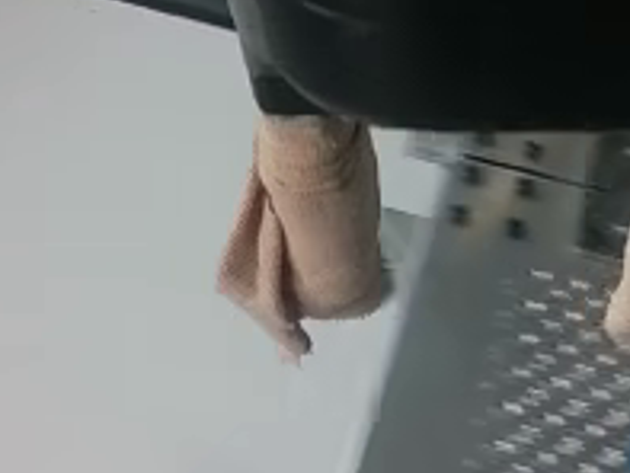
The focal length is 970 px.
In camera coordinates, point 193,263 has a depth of 505 millimetres.
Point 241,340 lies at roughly 474 millimetres from the camera.
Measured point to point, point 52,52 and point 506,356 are 318 millimetres apart.
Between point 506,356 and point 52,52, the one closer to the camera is point 506,356.
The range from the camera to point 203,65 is 593 millimetres.
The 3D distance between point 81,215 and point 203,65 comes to 126 millimetres.
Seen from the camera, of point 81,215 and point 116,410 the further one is point 81,215.
